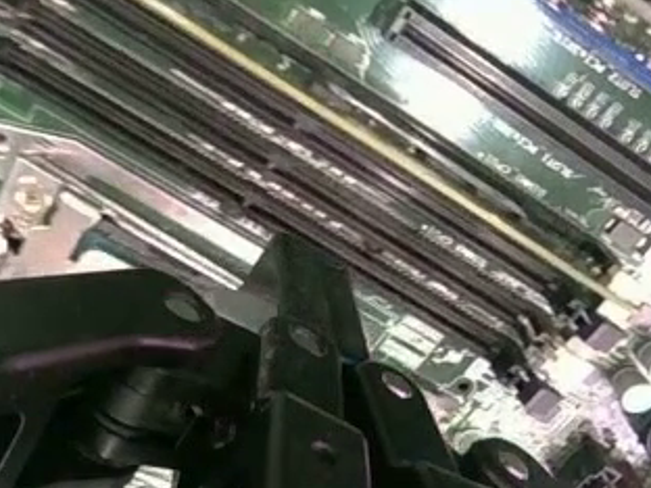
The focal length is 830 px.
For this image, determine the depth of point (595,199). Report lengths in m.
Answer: 0.193
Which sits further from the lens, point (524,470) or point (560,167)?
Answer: point (560,167)
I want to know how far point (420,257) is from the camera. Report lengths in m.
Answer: 0.194
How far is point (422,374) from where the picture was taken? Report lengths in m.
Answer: 0.210
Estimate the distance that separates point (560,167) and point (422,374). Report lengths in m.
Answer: 0.060
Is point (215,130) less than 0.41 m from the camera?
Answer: Yes.
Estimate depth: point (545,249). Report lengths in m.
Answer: 0.192
